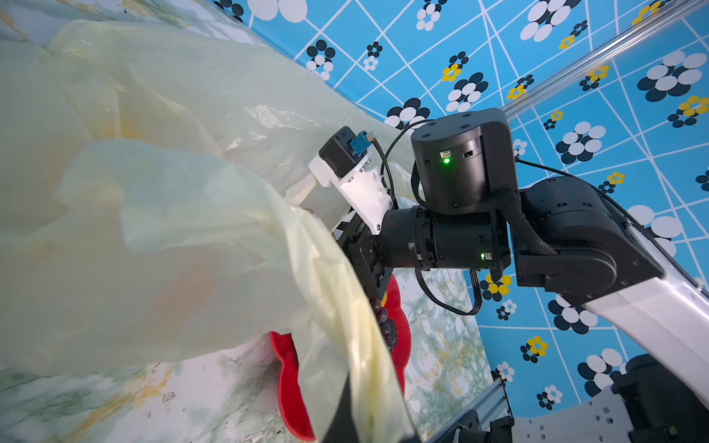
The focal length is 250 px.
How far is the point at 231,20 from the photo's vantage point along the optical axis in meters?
0.46

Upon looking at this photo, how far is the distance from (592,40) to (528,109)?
20.8 centimetres

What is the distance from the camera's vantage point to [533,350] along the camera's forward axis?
69.2 cm

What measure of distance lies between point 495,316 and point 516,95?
65.8 centimetres

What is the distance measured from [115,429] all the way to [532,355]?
84.7 cm

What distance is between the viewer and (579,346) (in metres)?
0.63

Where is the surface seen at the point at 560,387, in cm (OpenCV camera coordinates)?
(48.8, 44.0, 63.9)

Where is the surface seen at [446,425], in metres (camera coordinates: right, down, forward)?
(0.149, 0.405, 0.488)

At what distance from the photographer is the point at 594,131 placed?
27.12 inches

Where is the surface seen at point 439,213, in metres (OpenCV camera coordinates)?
(0.057, 0.006, 0.201)

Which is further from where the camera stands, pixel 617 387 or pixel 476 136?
pixel 617 387

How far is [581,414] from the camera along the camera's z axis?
327 mm

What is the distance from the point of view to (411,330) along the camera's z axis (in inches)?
20.45

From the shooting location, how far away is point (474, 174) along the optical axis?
0.581 ft

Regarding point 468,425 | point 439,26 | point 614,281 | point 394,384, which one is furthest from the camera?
point 439,26

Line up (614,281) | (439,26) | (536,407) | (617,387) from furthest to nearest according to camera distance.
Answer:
(536,407)
(439,26)
(617,387)
(614,281)

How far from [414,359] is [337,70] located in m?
0.64

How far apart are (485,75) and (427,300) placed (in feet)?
1.99

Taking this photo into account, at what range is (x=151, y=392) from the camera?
0.737ft

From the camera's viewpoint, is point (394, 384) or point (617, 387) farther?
point (617, 387)

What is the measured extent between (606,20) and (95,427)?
3.602ft

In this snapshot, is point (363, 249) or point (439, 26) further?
point (439, 26)

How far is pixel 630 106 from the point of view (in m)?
0.65
